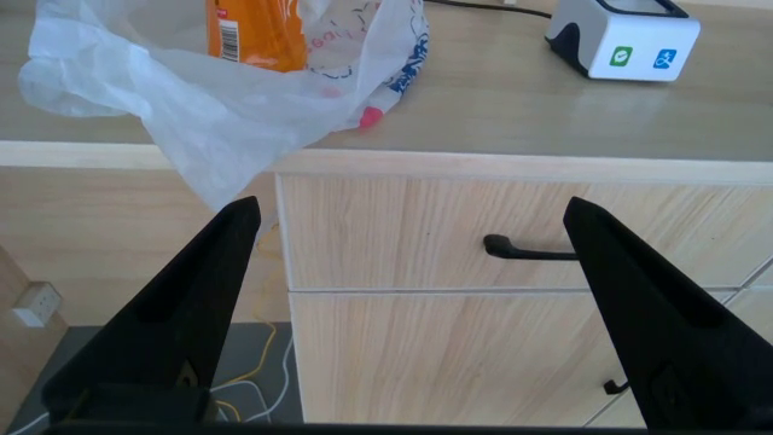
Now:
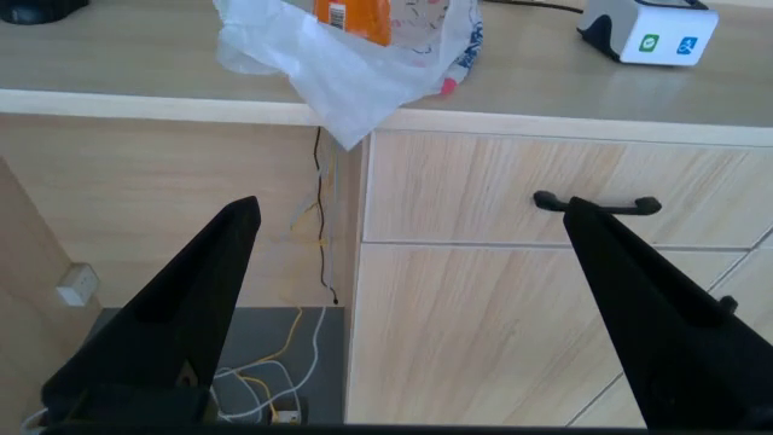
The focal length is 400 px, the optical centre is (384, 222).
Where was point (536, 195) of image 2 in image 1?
[487, 239]
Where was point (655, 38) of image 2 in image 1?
[627, 50]
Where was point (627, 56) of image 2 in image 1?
[596, 71]
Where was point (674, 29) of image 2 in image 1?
[650, 40]
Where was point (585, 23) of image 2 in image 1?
[552, 31]
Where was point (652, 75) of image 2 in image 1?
[626, 93]
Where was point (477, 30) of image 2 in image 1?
[421, 44]
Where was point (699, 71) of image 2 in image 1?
[682, 88]
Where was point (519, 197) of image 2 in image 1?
[467, 242]
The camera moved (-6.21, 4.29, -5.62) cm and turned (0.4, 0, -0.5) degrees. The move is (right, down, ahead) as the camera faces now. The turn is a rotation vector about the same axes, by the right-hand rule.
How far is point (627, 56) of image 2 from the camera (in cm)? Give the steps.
Same point in image 1: (596, 71)
Lens distortion: small
Corrected for the turn = (596, 71) rotated by (-0.4, 0, 0.5) degrees = (597, 76)
Shift in x = 597 - 627 = -30 px
Pixels from centre = 597 - 384 = 213 px
Depth = (focal length × move right - pixels from centre × move ahead) / shift = (400 × (-6.21) - 213 × (-5.62)) / (-30) = (-2484 - (-1197.06)) / (-30) = -1286.94 / (-30) = 42.9 cm
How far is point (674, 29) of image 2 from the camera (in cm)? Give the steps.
Same point in image 1: (650, 40)
Lens distortion: small
Corrected for the turn = (650, 40) rotated by (-0.4, 0, 0.5) degrees = (651, 46)
Shift in x = 651 - 674 = -23 px
Pixels from centre = 651 - 384 = 267 px
Depth = (focal length × move right - pixels from centre × move ahead) / shift = (400 × (-6.21) - 267 × (-5.62)) / (-23) = (-2484 - (-1500.54)) / (-23) = -983.46 / (-23) = 42.8 cm
